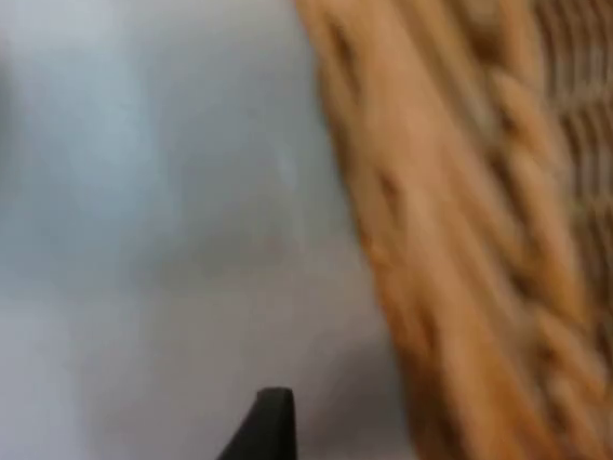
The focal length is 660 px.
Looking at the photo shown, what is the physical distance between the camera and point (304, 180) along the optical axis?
5.29 inches

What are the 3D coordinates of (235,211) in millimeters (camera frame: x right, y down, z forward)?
(-14, -4, 128)

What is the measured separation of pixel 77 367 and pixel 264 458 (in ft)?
0.122

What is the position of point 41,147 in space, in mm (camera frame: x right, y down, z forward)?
(-44, -14, 113)

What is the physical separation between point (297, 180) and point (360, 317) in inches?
1.27

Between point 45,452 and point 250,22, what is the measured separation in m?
0.086

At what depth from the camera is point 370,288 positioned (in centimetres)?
14.1

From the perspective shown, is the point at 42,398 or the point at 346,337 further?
the point at 346,337

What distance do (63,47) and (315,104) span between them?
48 mm

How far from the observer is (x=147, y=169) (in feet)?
0.395

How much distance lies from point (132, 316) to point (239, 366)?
2.3 cm

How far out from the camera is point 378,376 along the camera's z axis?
5.57 inches

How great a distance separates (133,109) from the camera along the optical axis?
12.0 centimetres

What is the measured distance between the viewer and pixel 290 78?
133mm

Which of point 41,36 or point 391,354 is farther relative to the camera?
point 391,354

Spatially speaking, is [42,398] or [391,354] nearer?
[42,398]

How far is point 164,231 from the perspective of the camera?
0.122 meters

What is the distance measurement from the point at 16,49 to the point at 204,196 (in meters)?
0.039

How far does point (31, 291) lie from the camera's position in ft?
0.367

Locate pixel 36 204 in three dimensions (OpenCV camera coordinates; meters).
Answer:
(-0.045, -0.004, 0.112)

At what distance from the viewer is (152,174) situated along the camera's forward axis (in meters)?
0.121
